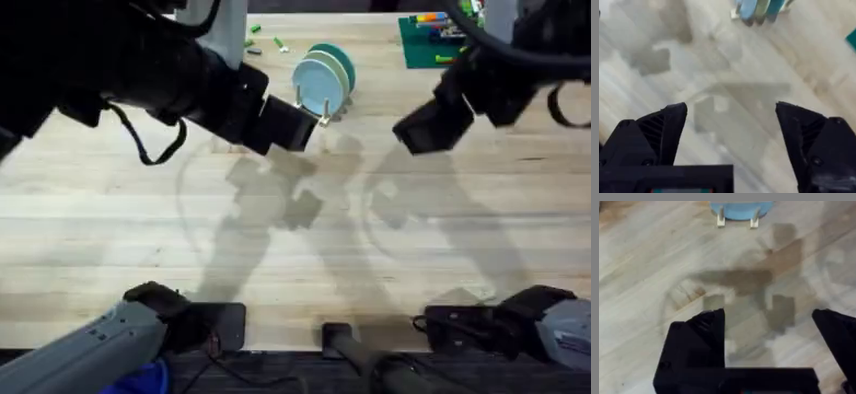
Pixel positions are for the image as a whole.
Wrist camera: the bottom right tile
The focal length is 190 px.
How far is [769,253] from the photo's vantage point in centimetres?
41.2

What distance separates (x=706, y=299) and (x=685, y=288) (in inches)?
1.93

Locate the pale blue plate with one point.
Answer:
[741,207]

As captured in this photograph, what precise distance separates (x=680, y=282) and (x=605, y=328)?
0.603 feet

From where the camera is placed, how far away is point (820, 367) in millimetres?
420

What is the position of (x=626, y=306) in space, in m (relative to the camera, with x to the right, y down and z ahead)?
(-0.210, 0.020, 0.403)

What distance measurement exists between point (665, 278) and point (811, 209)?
13.35 inches

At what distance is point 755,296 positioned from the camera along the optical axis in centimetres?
41.2

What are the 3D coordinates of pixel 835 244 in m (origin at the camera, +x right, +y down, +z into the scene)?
(0.228, -0.112, 0.417)

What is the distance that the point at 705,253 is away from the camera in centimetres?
40.8

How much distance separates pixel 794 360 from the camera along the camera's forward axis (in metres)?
0.417

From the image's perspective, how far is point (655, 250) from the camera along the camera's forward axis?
0.404 m

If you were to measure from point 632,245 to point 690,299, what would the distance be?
0.164m

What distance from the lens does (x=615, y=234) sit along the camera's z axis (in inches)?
15.79

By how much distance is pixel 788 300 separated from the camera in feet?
1.361
